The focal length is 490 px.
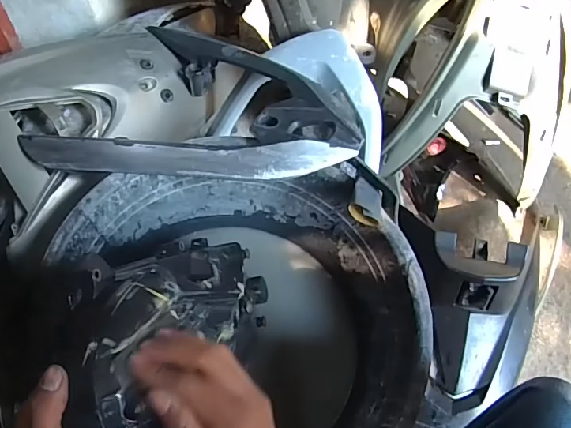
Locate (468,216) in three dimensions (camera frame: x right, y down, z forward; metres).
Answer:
(0.369, -0.010, 0.928)

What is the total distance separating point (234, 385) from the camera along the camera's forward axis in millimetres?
298

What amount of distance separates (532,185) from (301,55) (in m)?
0.49

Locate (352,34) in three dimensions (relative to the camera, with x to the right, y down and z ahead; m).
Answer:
(0.120, -0.282, 0.732)

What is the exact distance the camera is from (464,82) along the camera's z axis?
0.68 meters

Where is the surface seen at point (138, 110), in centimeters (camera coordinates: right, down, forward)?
(-21.5, -16.4, 71.2)

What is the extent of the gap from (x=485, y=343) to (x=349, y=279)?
24.9 cm

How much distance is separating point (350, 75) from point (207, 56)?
0.726 ft

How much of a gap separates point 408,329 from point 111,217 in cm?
39.4

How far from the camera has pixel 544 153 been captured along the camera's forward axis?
30.63 inches

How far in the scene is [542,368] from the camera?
31.77 inches

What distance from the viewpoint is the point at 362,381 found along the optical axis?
0.62m

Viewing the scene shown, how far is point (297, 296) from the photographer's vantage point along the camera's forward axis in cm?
68.3

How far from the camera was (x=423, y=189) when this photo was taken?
912 mm

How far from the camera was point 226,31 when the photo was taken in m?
1.00

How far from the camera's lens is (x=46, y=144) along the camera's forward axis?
576 mm
